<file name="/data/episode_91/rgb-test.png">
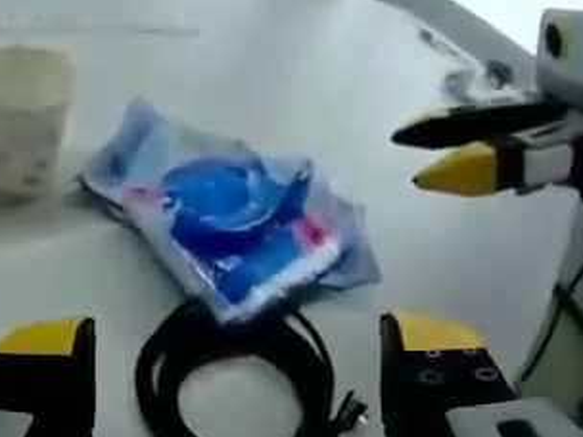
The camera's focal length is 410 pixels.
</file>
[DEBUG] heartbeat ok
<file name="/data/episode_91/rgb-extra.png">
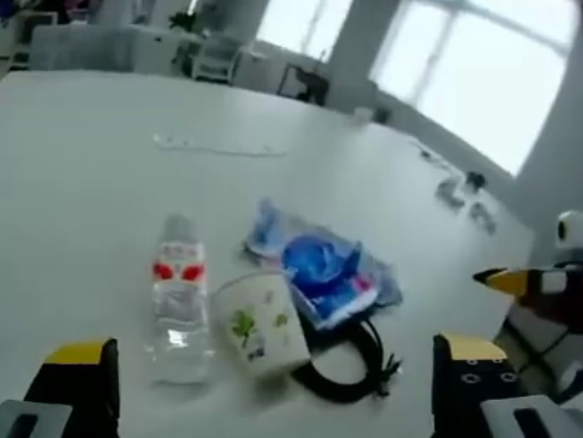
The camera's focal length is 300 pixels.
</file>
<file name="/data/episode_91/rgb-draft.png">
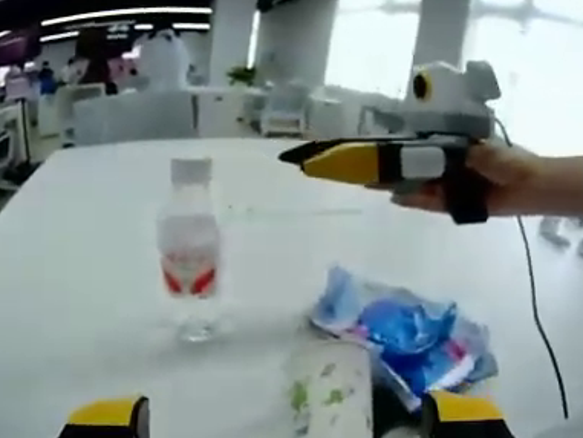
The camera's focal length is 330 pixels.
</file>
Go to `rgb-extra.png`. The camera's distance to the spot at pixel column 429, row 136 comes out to 2461 mm.
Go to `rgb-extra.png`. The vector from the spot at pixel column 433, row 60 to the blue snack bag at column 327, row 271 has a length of 2774 mm.
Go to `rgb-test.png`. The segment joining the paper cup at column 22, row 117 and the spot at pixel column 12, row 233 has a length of 77 mm.
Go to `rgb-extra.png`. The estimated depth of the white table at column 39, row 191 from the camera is 289 mm.
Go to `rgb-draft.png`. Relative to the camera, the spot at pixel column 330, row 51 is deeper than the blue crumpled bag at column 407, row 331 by 3952 mm.
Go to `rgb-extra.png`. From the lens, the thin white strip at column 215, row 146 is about 587 mm away.
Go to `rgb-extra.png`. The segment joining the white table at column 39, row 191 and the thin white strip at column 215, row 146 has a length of 364 mm.
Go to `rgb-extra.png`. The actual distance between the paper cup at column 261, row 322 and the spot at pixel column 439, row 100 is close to 2748 mm.
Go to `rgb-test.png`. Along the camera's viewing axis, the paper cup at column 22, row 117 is 172 mm out.
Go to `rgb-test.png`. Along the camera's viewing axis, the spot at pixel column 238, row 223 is 238 mm out.
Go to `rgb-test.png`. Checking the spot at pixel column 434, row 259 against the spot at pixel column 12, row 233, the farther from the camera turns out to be the spot at pixel column 434, row 259.
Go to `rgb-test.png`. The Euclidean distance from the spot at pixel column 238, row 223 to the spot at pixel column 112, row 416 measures 130 mm.
